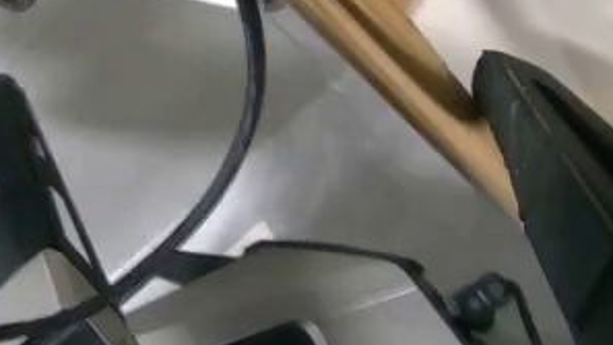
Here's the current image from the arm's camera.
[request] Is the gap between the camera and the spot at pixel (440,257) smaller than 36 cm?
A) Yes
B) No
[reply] B
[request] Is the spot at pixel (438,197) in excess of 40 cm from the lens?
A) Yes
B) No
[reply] A
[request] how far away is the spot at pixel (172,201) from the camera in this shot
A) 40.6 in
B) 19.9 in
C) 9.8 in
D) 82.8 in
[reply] A
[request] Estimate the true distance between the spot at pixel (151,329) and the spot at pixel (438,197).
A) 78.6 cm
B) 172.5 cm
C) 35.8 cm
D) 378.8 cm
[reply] C
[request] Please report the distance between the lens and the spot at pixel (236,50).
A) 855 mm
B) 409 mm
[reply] A
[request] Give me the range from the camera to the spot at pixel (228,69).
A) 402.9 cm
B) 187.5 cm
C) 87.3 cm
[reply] C
